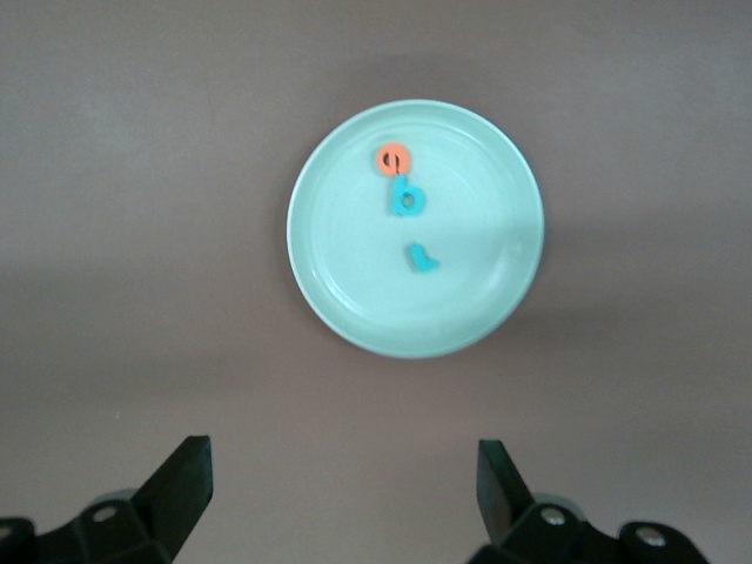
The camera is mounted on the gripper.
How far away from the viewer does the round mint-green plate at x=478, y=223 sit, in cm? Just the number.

37.1

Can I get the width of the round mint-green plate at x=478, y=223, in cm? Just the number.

19.9

